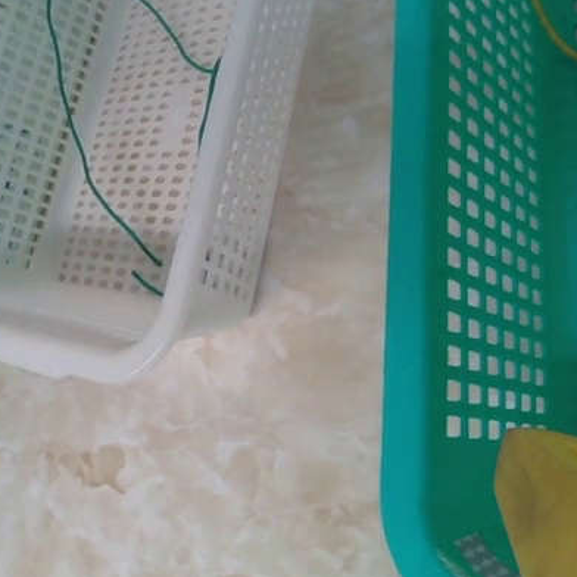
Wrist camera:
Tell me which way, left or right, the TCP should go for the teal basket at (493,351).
right

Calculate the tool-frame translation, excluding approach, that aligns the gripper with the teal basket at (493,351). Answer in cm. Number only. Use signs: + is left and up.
[-8.8, -4.8]

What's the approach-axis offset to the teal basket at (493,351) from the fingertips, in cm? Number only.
9.2

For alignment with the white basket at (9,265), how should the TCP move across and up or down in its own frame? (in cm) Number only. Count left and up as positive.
[16.4, -12.6]

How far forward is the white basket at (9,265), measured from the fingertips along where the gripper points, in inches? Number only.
11.8

